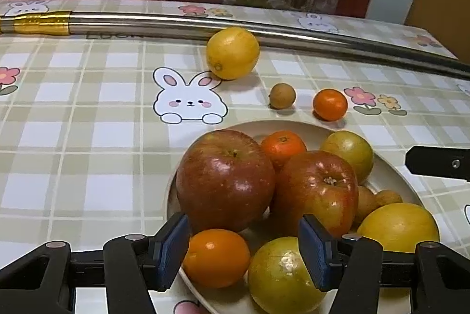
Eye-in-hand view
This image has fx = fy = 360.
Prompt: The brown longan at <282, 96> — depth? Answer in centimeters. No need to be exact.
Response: 36 cm

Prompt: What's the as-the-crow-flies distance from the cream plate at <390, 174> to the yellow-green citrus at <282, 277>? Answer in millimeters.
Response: 155 mm

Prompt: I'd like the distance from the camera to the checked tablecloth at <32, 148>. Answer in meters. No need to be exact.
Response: 0.26 m

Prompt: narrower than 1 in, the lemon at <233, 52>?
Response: No

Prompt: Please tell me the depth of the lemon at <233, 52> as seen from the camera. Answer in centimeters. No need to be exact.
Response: 36 cm

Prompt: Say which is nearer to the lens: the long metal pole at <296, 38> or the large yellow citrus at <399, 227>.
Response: The large yellow citrus

